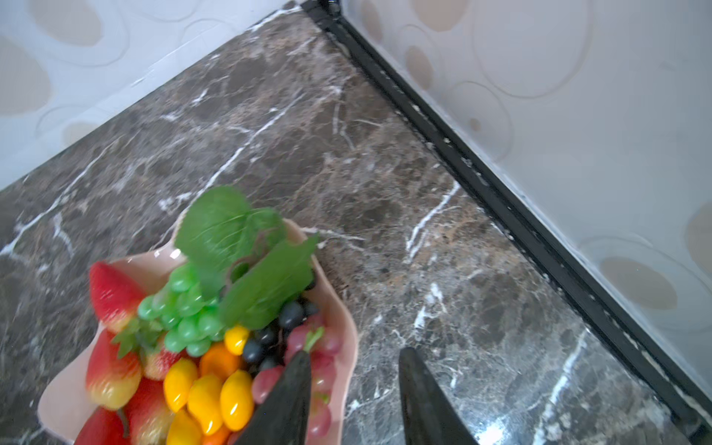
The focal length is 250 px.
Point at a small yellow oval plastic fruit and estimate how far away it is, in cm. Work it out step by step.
Position in the image: (181, 376)
Edges: (165, 378), (189, 389)
Apparent span = sqrt((189 - 165)**2 + (389 - 378)**2) = 26 px
Physical span ~ 2.3 cm
Distance = focal length * physical span / apparent span = 250 * 2.3 / 26 = 22.1 cm
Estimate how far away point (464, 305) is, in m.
0.242
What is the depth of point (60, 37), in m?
0.296
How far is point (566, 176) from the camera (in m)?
0.245
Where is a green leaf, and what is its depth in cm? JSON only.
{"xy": [280, 275], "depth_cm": 15.8}
